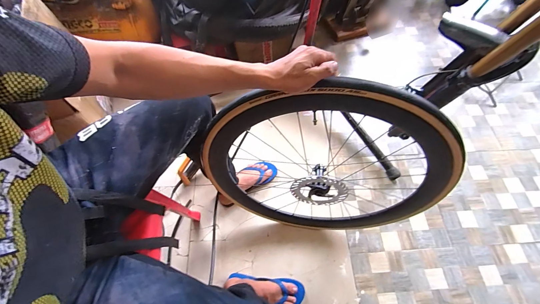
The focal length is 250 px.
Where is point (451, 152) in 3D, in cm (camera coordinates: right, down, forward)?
(38.5, 0.2, 53.4)

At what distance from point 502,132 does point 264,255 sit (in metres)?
1.238

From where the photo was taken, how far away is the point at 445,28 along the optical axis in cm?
61.0

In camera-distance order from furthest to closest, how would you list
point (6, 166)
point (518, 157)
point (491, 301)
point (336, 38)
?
1. point (336, 38)
2. point (518, 157)
3. point (491, 301)
4. point (6, 166)

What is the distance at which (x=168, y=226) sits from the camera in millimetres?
955

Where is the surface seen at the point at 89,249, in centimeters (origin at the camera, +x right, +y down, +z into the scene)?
(-30.4, 16.5, 42.3)

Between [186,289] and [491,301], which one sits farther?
[491,301]

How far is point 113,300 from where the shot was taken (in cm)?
39.4

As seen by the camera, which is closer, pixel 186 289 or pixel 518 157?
pixel 186 289

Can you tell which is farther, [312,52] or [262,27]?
[262,27]

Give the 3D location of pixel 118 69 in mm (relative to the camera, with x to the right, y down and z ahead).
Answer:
(-204, -111, 339)

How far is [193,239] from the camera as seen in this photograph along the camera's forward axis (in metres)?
0.947

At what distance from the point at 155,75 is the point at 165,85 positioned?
0.020 metres

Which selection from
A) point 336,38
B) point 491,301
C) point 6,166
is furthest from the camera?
point 336,38

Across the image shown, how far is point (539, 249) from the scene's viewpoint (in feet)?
3.134

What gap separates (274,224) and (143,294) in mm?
611

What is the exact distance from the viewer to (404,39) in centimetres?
145.5

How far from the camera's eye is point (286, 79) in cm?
42.2

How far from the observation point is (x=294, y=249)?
0.944 m

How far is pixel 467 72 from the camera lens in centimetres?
60.2

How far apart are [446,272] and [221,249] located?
2.737ft

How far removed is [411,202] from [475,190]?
0.551m

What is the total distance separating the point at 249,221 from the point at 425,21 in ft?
5.200
